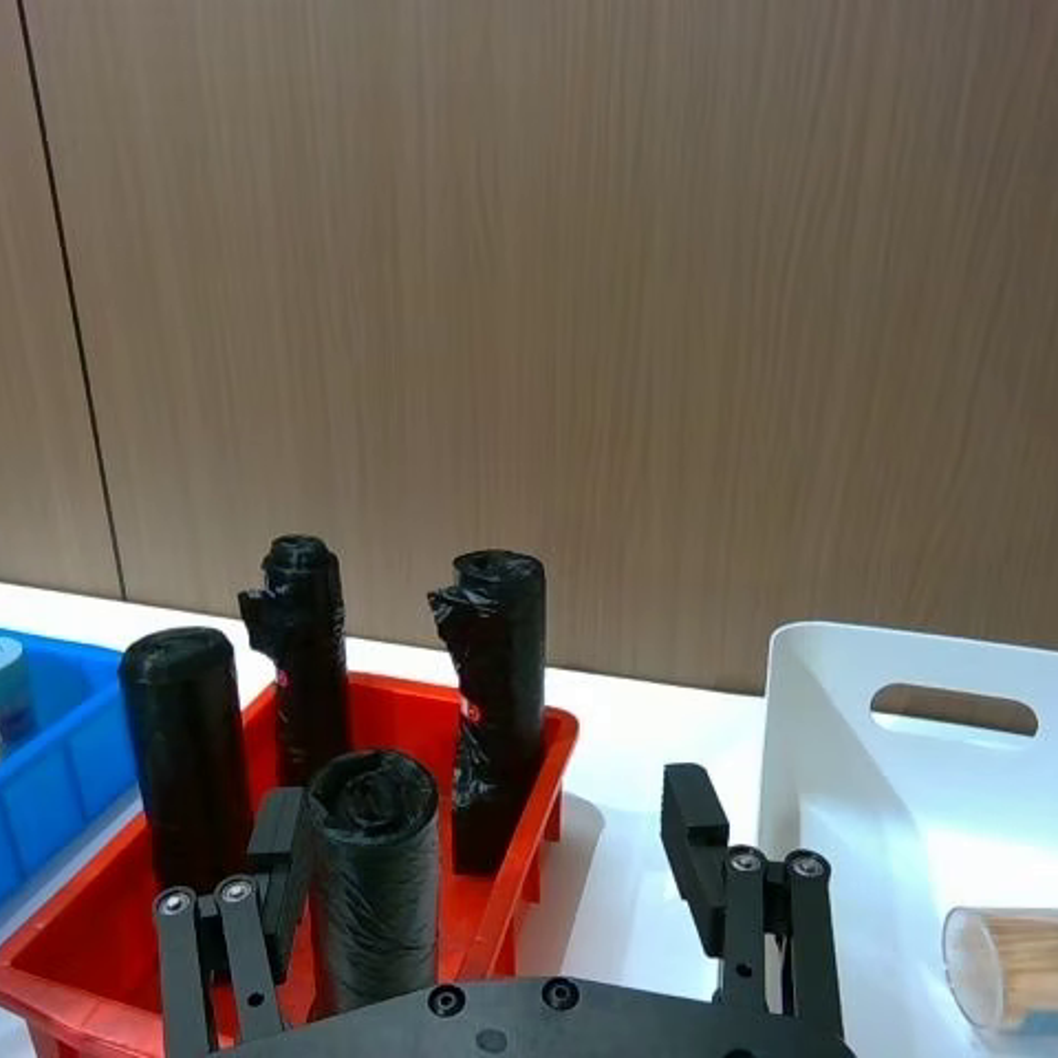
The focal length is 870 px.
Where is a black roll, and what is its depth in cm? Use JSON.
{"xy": [177, 673], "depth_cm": 33.5}
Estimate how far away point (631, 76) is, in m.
0.496
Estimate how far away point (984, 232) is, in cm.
46.9
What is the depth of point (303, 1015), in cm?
36.4
